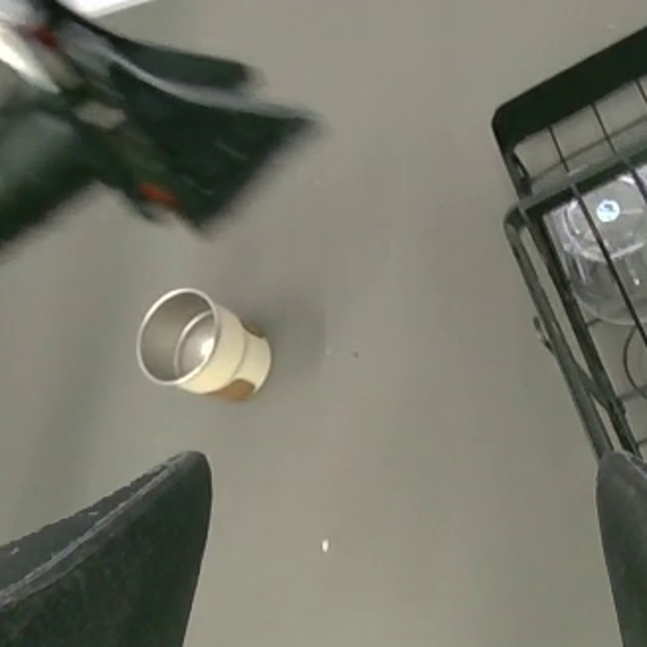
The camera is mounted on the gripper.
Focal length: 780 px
If this photo were printed as a transparency, would the beige cup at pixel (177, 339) appear on the right or left when viewed face-up?
left
If you were aiming the camera, would you swing it right or left to put the beige cup dead centre?
left
